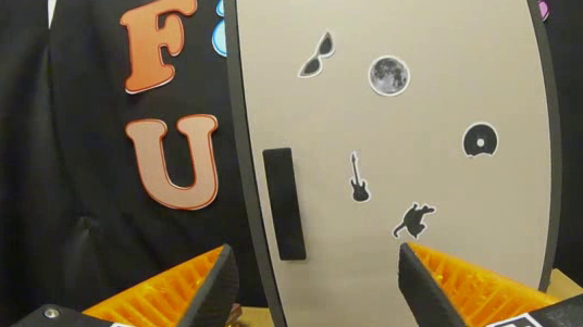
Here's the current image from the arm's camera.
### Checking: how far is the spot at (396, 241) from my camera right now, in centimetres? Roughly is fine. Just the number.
45

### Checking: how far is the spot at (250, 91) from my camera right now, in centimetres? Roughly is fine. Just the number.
44

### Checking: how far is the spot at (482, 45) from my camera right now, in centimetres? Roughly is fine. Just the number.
35

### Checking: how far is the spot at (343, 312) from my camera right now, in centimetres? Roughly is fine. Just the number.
49

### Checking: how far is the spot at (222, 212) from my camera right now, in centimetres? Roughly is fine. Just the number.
99

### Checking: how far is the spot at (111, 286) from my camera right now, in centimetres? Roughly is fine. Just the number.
101

